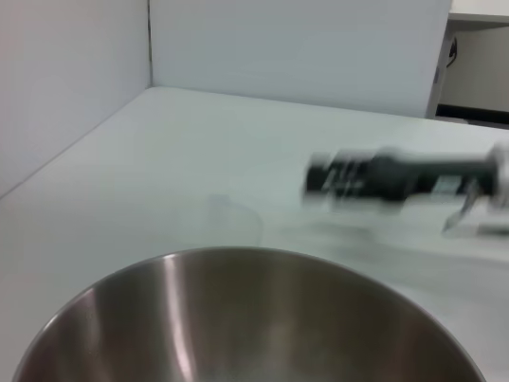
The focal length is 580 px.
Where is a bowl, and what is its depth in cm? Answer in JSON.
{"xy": [293, 324], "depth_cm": 37.0}
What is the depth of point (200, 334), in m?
0.374
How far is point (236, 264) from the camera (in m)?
0.367
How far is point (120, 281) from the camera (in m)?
0.342
